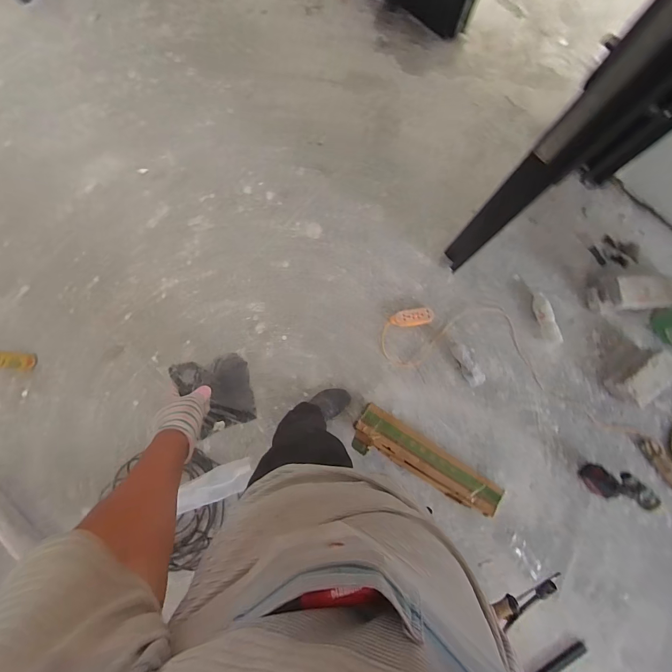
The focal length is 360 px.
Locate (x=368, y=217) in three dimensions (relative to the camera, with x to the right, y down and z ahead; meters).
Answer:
(0.141, -0.508, 1.532)

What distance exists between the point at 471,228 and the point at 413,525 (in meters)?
1.075

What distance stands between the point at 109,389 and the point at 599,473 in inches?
76.72

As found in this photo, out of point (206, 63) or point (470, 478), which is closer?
point (470, 478)

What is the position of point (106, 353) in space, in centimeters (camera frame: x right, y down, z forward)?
(-92.9, 7.3, 144.7)

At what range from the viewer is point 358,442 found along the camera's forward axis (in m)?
1.353

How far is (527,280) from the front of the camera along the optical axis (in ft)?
4.915

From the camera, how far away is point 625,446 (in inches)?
58.19

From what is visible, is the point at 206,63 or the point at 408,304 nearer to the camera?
the point at 408,304

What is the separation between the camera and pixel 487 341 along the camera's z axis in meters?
1.504

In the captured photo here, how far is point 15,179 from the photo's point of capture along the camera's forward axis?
5.030ft

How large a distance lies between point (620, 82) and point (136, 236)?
161.4cm

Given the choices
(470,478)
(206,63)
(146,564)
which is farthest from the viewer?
(206,63)

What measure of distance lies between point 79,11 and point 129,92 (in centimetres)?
47.7

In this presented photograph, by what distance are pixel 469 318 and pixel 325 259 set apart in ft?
2.162

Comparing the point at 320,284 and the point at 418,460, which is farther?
the point at 320,284

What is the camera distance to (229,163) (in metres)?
1.551

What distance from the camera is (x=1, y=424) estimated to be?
138.1cm

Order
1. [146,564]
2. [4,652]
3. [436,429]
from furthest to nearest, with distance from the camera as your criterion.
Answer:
[436,429] > [146,564] > [4,652]

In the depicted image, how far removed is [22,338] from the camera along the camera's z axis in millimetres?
1436

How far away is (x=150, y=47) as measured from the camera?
165.0cm

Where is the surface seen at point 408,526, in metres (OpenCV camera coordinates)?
(0.075, 0.197, 0.370)

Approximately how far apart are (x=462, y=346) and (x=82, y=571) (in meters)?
1.398
